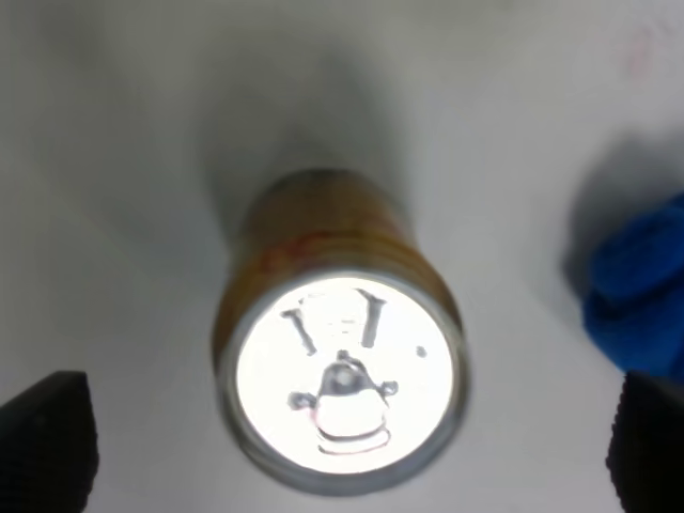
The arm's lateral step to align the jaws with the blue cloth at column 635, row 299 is 9 centimetres right.
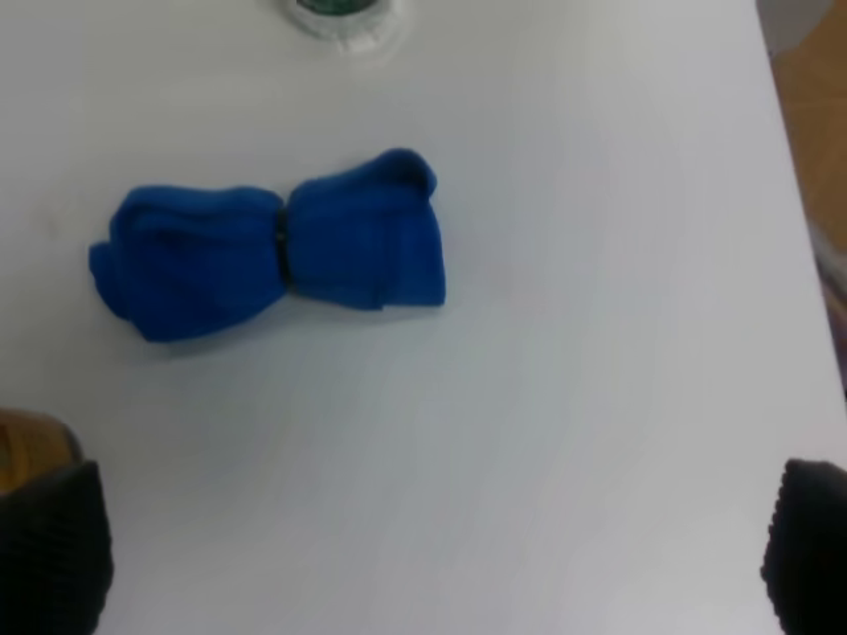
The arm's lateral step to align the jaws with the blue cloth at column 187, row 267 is 10 centimetres left.
